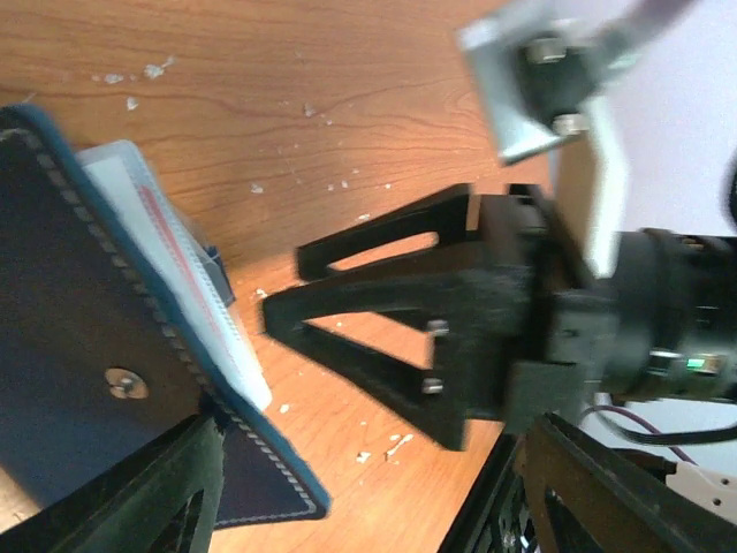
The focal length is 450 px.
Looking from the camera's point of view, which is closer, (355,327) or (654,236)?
(654,236)

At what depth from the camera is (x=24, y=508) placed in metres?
0.128

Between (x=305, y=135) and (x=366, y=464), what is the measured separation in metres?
0.188

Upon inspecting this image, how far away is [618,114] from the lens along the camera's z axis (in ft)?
1.997

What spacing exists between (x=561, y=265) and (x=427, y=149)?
22.6 cm

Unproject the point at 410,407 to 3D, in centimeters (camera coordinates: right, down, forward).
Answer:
(1.5, 4.2, 14.5)

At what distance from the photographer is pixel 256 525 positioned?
0.196 m

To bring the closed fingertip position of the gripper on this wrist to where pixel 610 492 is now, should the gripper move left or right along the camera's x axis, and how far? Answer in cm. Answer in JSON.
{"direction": "right", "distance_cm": 3.5}

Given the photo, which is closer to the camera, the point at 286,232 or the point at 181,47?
the point at 181,47

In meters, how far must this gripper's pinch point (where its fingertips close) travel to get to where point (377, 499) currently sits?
0.205

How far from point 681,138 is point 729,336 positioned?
0.584 metres

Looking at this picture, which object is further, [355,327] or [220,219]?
[355,327]

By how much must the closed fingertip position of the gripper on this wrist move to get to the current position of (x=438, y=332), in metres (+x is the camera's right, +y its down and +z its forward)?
(0.020, -0.019, 0.037)

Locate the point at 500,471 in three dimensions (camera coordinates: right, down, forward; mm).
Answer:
(132, 189, 437)

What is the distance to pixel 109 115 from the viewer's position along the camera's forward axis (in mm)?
149

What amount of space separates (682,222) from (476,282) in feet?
2.120

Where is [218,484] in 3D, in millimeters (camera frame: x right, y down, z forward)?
(-32, 45, 99)

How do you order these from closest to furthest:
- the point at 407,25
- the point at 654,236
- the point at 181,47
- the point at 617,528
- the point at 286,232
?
the point at 617,528 < the point at 654,236 < the point at 181,47 < the point at 286,232 < the point at 407,25

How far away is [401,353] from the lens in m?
0.300

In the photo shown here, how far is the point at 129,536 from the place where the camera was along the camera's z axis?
0.066 m

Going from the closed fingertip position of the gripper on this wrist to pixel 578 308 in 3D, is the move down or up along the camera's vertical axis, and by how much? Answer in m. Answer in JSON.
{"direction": "up", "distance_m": 0.028}

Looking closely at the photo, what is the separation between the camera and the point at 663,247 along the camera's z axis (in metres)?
0.139

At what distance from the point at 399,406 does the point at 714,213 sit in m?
0.646

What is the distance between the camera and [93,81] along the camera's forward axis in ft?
0.475

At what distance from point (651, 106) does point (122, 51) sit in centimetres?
65.1

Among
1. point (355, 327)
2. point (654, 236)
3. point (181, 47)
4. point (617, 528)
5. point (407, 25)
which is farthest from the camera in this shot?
point (407, 25)

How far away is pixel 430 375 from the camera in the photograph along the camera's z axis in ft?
0.453
